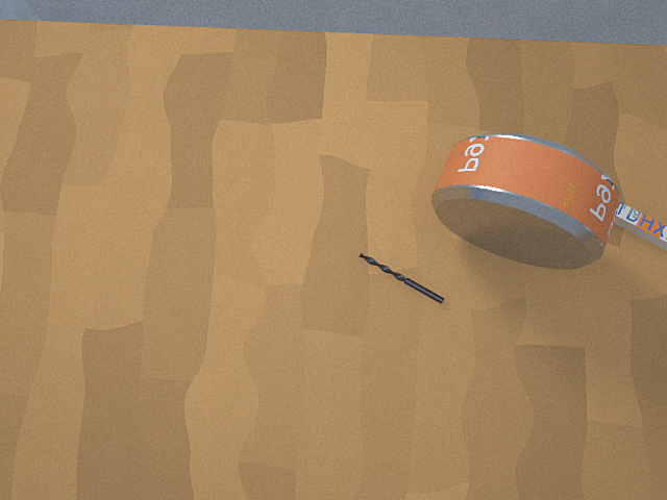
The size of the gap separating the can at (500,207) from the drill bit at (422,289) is 33 millimeters.
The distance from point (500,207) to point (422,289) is 79 millimeters.
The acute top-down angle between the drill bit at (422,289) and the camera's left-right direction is 30 deg.
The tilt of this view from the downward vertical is 12 deg.
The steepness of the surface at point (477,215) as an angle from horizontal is 90 deg.
